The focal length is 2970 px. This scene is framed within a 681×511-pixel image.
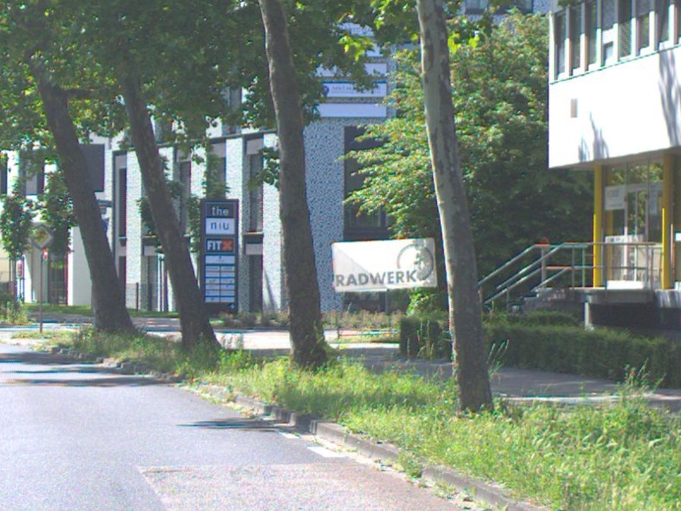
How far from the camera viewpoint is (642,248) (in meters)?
74.2

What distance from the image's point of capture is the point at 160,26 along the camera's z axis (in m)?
46.4

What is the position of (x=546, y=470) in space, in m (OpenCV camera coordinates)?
(1.27, 1.32, 18.35)

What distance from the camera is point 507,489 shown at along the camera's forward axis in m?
18.0

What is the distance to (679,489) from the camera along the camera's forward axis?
600 inches

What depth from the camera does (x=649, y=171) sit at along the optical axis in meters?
63.6

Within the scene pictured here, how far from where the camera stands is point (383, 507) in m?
18.0

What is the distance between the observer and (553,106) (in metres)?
73.3

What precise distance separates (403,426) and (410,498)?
6624 millimetres

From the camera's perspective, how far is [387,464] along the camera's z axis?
2275cm

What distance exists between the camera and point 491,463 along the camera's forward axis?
1996 cm

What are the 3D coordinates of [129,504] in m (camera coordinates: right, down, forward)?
(-1.32, 1.56, 18.64)

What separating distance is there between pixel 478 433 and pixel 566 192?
50.7 metres

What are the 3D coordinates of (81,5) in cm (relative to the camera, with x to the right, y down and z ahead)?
(-481, -461, 5518)

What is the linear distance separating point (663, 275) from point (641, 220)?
12.0m
